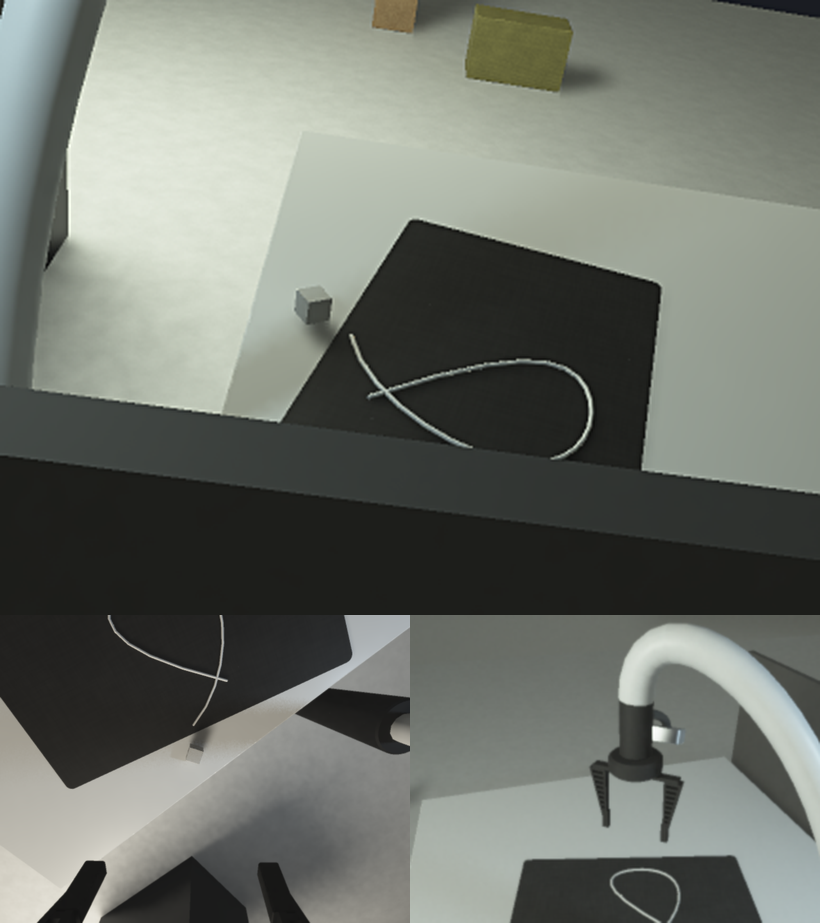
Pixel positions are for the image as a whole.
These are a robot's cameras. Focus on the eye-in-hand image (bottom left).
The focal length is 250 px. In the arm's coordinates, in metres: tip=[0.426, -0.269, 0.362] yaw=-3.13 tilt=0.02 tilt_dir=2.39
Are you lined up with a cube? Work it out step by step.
Cube: at (195, 753)
Going straight down, the gripper lands at: (193, 737)
Gap right in the picture ≈ 0.004 m
Gap up in the picture ≈ -0.021 m
Picture right, in the arm's axes = (cos(yaw), sin(yaw)) = (cos(-3.13), sin(-3.13)) = (-1.000, -0.012)
Picture up, in the arm's axes = (-sin(yaw), cos(yaw)) = (0.012, -1.000)
Move = gap right * picture right + gap up * picture up = 0.004 * (-1.000, -0.012) + (-0.021) * (0.012, -1.000) = (-0.004, 0.021) m
Goal = tip + move = (0.426, -0.269) + (-0.004, 0.021) = (0.422, -0.248) m
Distance to move = sqrt((-0.004)^2 + 0.021^2) = 0.021 m
Lined up (within 0.02 m)? 0.021 >= 0.02, so no
